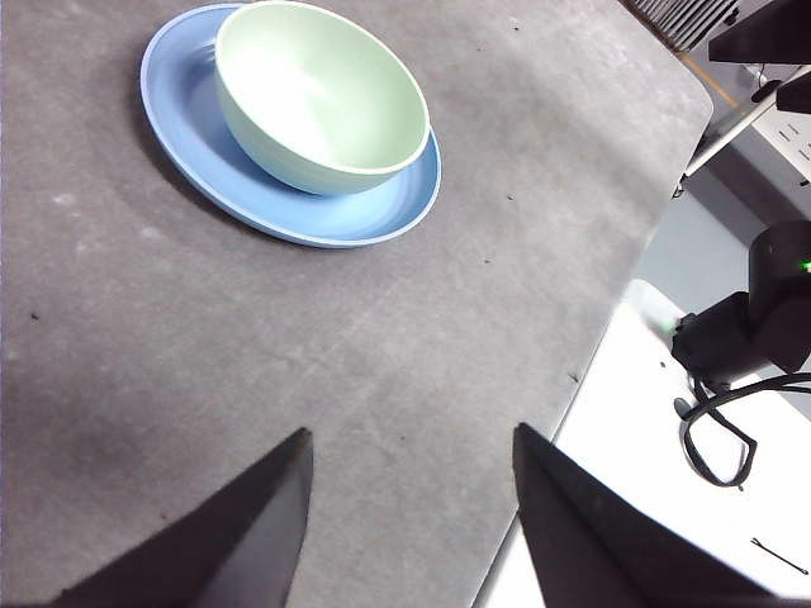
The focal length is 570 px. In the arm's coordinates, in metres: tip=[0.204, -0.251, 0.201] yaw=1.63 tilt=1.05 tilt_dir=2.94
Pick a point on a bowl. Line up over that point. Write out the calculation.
Bowl: pixel (325, 108)
Spot straight below the gripper: (253, 591)
Gap right in the picture ≈ -0.004 m
Gap up in the picture ≈ 0.313 m
Picture right, in the arm's axes = (cos(yaw), sin(yaw)) = (cos(1.63), sin(1.63)) = (-0.059, 0.998)
Picture up, in the arm's axes = (-sin(yaw), cos(yaw)) = (-0.998, -0.059)
Move = gap right × picture right + gap up × picture up = -0.004 × (-0.059, 0.998) + 0.313 × (-0.998, -0.059) = (-0.312, -0.022) m
Target = tip + move = (0.204, -0.251) + (-0.312, -0.022) = (-0.108, -0.273) m
Distance to move = √((-0.312)² + (-0.022)²) = 0.313 m
Lined up before the move (within 0.02 m)? 0.313 ≥ 0.02, so no
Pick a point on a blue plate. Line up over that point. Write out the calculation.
Blue plate: pixel (179, 91)
Spot straight below the gripper: (253, 591)
Gap right in the picture ≈ -0.094 m
Gap up in the picture ≈ 0.272 m
Picture right, in the arm's axes = (cos(yaw), sin(yaw)) = (cos(1.63), sin(1.63)) = (-0.059, 0.998)
Picture up, in the arm's axes = (-sin(yaw), cos(yaw)) = (-0.998, -0.059)
Move = gap right × picture right + gap up × picture up = -0.094 × (-0.059, 0.998) + 0.272 × (-0.998, -0.059) = (-0.266, -0.110) m
Target = tip + move = (0.204, -0.251) + (-0.266, -0.110) = (-0.062, -0.361) m
Distance to move = √((-0.266)² + (-0.110)²) = 0.288 m
Lined up before the move (within 0.02 m)? 0.288 ≥ 0.02, so no
